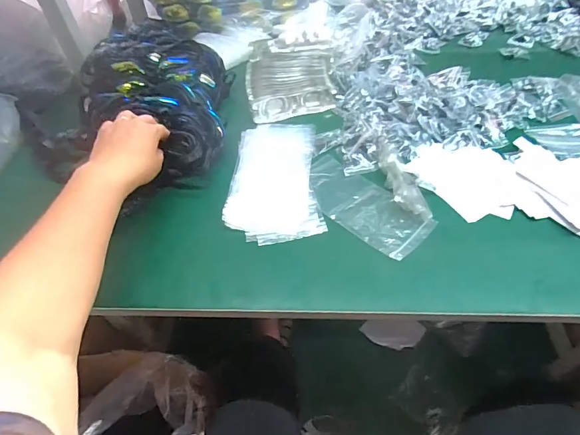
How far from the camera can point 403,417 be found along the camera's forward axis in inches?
43.96

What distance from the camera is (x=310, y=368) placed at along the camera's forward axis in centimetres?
122.3

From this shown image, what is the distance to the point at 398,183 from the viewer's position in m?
0.55

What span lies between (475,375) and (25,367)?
1.23m

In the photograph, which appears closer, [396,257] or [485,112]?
[396,257]

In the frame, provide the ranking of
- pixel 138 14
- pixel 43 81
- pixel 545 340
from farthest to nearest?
pixel 545 340 > pixel 138 14 > pixel 43 81

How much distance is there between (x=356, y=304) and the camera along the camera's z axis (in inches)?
19.62

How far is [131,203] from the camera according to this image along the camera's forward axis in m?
0.53

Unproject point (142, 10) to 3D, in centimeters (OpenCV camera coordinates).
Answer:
(-37.5, -52.8, 95.6)

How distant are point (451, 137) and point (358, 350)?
0.81 meters

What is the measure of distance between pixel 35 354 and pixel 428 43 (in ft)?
2.94

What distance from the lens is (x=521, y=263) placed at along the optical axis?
497mm

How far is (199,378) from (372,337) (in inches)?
25.48

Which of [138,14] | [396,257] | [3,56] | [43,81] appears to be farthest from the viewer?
[138,14]

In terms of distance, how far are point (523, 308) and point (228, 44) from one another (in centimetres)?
76.5

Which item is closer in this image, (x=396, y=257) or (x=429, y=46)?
(x=396, y=257)

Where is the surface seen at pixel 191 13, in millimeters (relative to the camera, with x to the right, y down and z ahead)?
(-231, -477, 878)

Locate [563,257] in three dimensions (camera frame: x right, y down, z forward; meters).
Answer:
(0.362, 0.053, 0.498)

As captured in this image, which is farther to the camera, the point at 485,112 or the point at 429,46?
the point at 429,46

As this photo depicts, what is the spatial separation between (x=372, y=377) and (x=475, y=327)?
363mm

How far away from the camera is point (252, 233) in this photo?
0.52 meters

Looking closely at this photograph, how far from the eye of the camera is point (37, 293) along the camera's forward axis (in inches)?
12.45

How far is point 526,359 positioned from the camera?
1.13 meters
